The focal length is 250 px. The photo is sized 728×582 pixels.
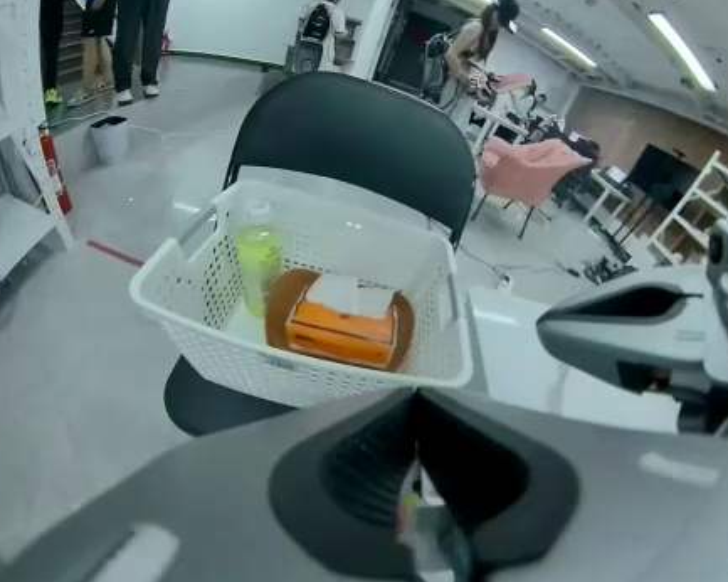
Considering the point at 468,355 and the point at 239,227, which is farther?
the point at 239,227

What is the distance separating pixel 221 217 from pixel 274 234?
0.080m

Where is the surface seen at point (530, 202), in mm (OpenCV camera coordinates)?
(1324, -699, 1673)

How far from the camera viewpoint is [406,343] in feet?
1.270

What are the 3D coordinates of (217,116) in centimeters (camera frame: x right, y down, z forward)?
(-142.5, -154.2, 193.0)

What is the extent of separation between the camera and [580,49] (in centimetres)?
225.0

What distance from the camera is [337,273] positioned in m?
0.471

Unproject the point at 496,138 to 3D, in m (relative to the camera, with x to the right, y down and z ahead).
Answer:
(1.111, -1.311, 1.741)

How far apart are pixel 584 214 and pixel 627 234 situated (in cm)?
97.3

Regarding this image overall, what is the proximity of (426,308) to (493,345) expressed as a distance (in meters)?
0.238

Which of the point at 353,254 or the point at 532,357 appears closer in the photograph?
the point at 353,254

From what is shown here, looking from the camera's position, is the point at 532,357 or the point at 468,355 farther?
the point at 532,357

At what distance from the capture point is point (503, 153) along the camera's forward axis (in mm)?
1497

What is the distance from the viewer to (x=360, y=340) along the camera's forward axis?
1.150 ft

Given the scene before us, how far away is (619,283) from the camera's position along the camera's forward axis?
0.108 m

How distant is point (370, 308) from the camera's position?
37.8 centimetres

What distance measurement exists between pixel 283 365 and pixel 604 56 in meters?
6.294

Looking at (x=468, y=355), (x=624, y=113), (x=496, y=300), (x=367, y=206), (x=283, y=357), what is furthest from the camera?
(x=624, y=113)

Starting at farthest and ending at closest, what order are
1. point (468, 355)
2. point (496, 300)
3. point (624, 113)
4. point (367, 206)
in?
point (624, 113), point (367, 206), point (496, 300), point (468, 355)

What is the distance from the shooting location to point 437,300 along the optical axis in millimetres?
353

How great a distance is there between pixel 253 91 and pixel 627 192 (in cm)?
576.1

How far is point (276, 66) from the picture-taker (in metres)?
2.964

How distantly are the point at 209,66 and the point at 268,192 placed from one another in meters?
4.742
